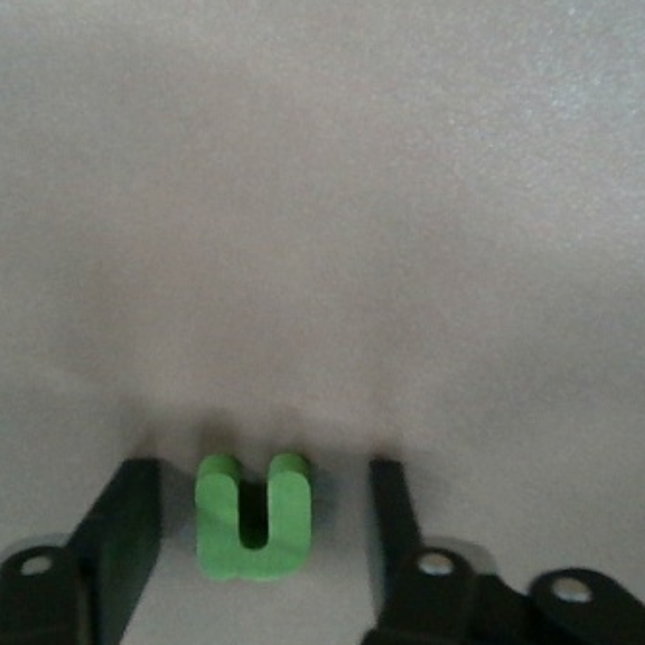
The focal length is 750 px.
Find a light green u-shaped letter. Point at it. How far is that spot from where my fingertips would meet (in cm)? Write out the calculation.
Where the fingertips would meet: at (262, 528), depth ≈ 16.4 cm
Light green u-shaped letter: at (236, 551), depth ≈ 14.8 cm
Forward = object depth - fingertip depth = 14.8 - 16.4 = -1.6 cm
Right of the fingertips ≈ -0.4 cm
Down from the fingertips ≈ -0.2 cm
Total distance = √(forward² + right² + down²) = √((-1.6)² + (-0.4)² + (-0.2)²) = 1.7 cm
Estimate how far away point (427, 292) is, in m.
0.147
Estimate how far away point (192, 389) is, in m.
0.149
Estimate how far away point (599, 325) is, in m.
0.149
